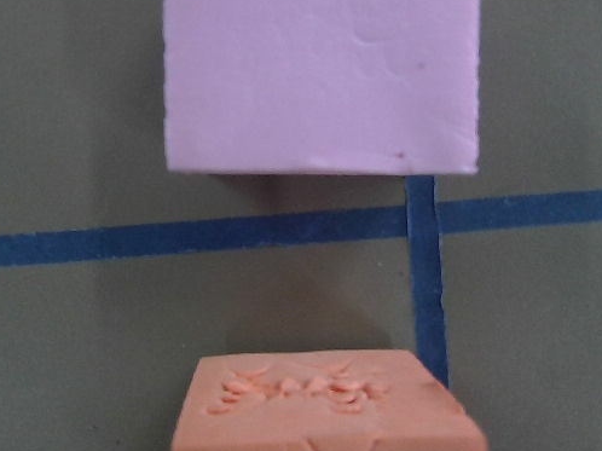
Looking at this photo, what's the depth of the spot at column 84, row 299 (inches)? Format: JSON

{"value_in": 6.7}

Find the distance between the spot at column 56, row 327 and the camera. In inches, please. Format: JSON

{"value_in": 6.7}

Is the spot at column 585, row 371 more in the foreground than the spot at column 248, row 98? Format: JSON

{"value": false}

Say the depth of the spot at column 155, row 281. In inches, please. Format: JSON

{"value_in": 6.7}

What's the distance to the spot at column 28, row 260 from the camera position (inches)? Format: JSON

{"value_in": 6.6}

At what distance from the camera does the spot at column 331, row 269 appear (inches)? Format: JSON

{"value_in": 6.8}

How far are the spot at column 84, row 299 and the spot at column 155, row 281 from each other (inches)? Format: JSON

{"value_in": 0.9}

